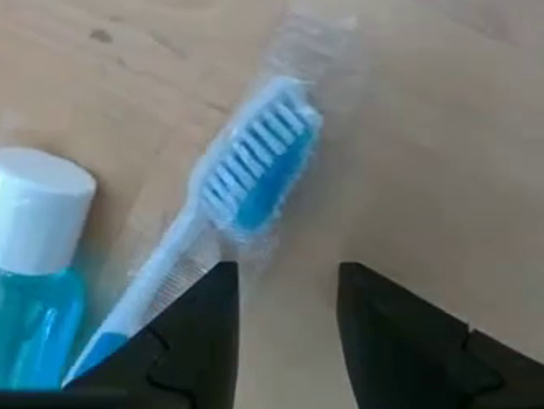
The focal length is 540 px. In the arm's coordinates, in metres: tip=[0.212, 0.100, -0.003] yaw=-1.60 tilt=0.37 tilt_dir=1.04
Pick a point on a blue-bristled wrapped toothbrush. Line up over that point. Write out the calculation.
Blue-bristled wrapped toothbrush: at (223, 205)
Spot straight below the gripper: (291, 273)
Offset right in the image ≈ -0.012 m
Offset up in the image ≈ 0.016 m
Image right, in the arm's axes = (cos(yaw), sin(yaw)) = (cos(-1.60), sin(-1.60)) = (-0.029, -1.000)
Image up, in the arm's axes = (-sin(yaw), cos(yaw)) = (1.000, -0.029)
Move = offset right × image right + offset up × image up = -0.012 × (-0.029, -1.000) + 0.016 × (1.000, -0.029) = (0.016, 0.012) m
Target = tip + move = (0.212, 0.100) + (0.016, 0.012) = (0.228, 0.112) m
Distance to move = √(0.016² + 0.012²) = 0.02000 m
Already lined up (within 0.02 m)? 0.02000 ≥ 0.02, so no
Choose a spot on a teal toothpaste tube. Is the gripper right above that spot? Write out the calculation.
Teal toothpaste tube: at (20, 296)
Spot straight below the gripper: (291, 273)
Offset right in the image ≈ -0.056 m
Offset up in the image ≈ -0.006 m
Image right, in the arm's axes = (cos(yaw), sin(yaw)) = (cos(-1.60), sin(-1.60)) = (-0.029, -1.000)
Image up, in the arm's axes = (-sin(yaw), cos(yaw)) = (1.000, -0.029)
Move = offset right × image right + offset up × image up = -0.056 × (-0.029, -1.000) + (-0.006) × (1.000, -0.029) = (-0.004, 0.056) m
Target = tip + move = (0.212, 0.100) + (-0.004, 0.056) = (0.208, 0.156) m
Distance to move = √((-0.004)² + 0.056²) = 0.056 m
Lined up (within 0.02 m)? 0.056 ≥ 0.02, so no
